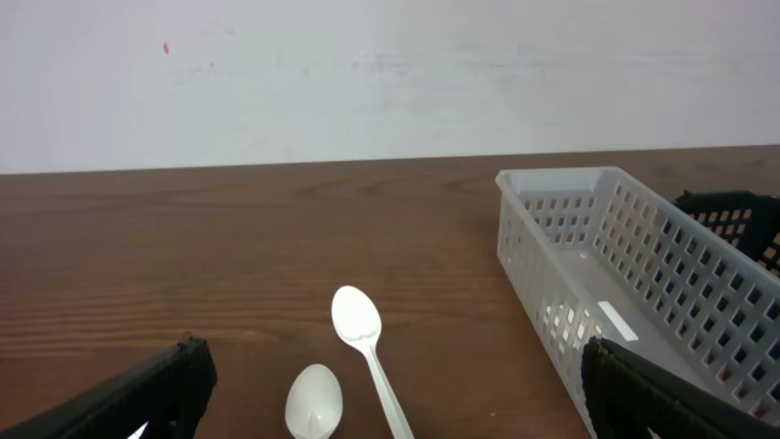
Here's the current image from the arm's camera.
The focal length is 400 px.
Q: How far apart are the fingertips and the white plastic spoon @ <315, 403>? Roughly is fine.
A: 19 centimeters
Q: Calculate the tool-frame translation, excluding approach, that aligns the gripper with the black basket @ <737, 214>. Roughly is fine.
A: right 32 centimeters and down 8 centimeters
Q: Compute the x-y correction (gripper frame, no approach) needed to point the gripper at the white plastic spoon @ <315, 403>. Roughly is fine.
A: left 5 centimeters and down 15 centimeters
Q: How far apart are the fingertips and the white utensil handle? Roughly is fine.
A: 19 centimeters
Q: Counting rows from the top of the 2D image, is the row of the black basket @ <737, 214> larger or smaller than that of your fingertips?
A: smaller
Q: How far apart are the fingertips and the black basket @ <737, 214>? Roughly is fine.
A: 42 centimeters
